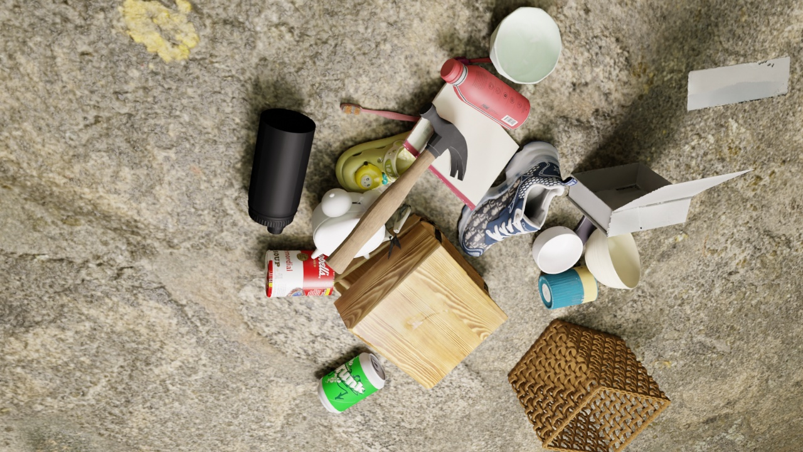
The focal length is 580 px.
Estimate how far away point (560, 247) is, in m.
1.196
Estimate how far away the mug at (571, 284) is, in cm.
130.0
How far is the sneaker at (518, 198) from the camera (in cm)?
108.5
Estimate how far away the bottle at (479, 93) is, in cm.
95.3
